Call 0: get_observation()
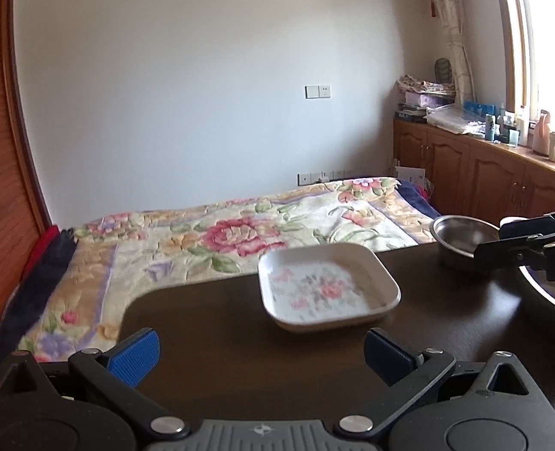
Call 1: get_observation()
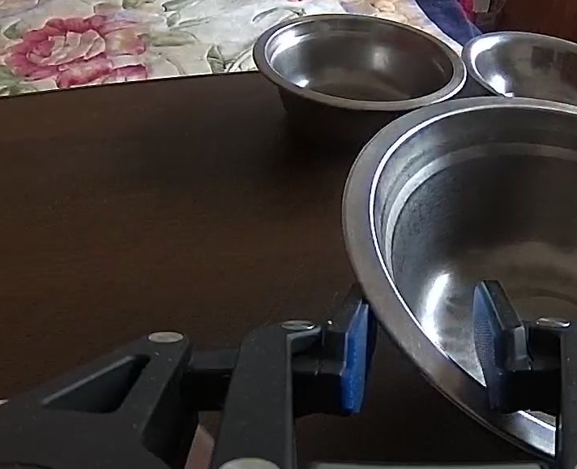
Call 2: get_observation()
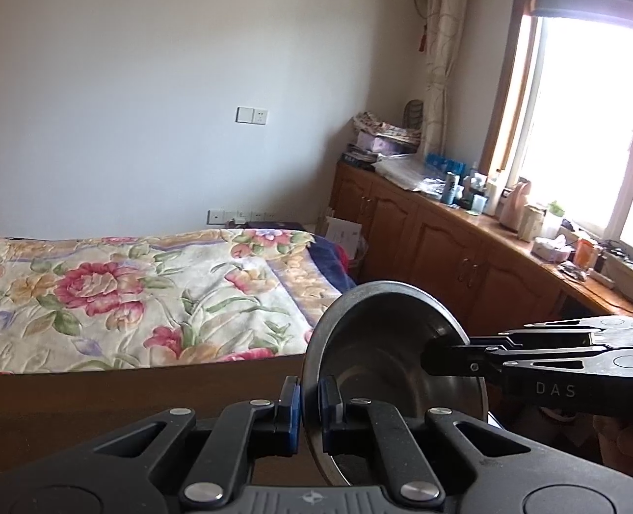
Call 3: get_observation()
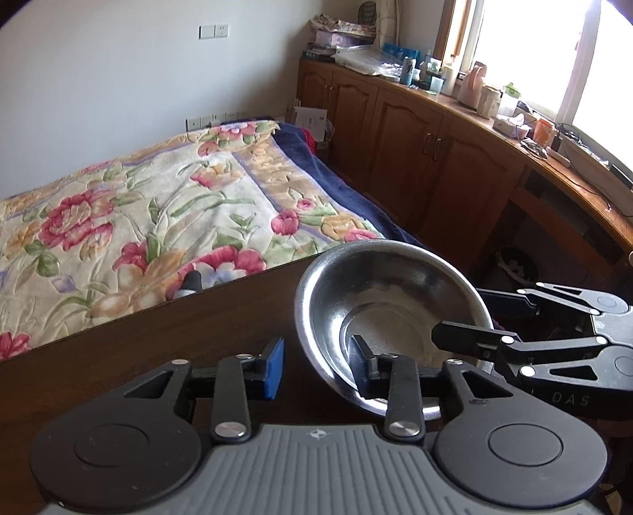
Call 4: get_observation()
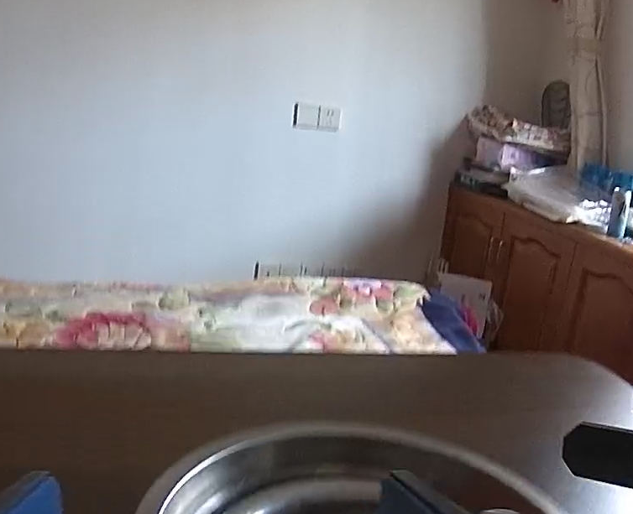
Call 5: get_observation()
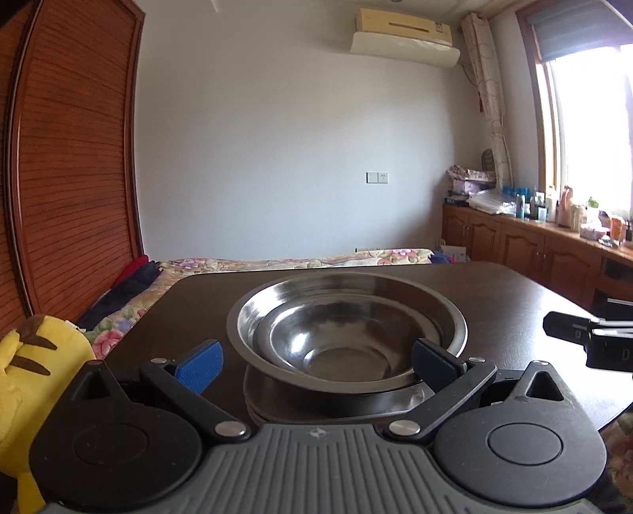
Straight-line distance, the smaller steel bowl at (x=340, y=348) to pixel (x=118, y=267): 118.7 cm.
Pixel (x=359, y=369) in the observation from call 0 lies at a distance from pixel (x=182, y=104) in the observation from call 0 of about 191.6 cm.
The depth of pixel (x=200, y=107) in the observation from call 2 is 176.5 cm.
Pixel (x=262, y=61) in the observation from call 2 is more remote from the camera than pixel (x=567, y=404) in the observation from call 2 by 166.4 cm.
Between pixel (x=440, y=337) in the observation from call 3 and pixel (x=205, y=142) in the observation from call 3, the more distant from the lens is pixel (x=205, y=142) in the observation from call 3.
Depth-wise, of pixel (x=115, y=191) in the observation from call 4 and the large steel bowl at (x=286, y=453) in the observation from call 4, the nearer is the large steel bowl at (x=286, y=453) in the observation from call 4.
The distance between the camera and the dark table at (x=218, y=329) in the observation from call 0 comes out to 31.7 cm.
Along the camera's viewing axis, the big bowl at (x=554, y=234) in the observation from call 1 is 22.0 cm out.
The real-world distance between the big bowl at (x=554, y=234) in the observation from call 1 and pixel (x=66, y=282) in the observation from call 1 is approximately 21.7 cm.
